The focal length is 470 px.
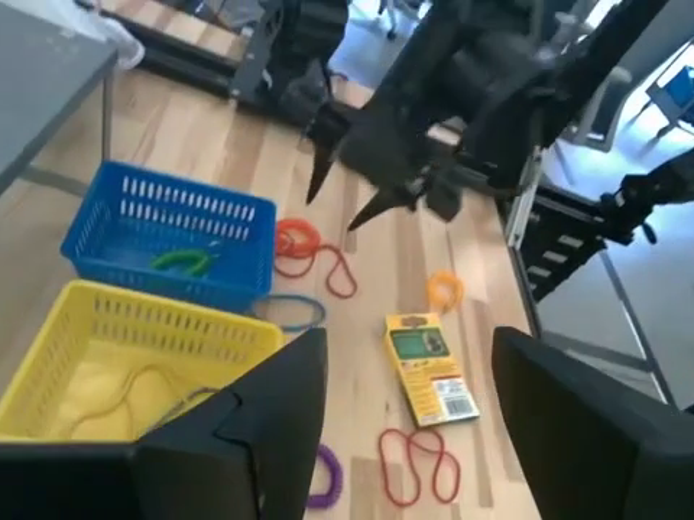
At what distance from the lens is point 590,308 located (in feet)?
7.224

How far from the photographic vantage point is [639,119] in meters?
4.189

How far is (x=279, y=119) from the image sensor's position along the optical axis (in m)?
0.651

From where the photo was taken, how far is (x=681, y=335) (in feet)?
7.744

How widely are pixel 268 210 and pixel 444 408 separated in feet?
0.823

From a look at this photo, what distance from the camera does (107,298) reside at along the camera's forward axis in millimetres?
339

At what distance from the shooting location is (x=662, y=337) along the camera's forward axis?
2.277 metres

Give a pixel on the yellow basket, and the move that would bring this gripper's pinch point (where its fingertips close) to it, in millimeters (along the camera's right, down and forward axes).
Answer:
[125, 360], offset (-184, 56, 254)

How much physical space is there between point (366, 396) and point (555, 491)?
1.174 ft

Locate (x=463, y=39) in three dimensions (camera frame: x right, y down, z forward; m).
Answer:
(0.084, -0.159, 0.333)

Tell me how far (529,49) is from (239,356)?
318 mm

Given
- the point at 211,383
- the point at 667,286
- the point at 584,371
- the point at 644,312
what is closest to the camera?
the point at 584,371

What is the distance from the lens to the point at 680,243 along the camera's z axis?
3117mm

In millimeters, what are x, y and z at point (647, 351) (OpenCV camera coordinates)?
(1438, 440, 2145)

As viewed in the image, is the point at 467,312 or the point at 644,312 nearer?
the point at 467,312

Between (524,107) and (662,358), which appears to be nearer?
(524,107)

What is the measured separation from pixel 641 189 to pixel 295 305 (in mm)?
619

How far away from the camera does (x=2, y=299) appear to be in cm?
36.3
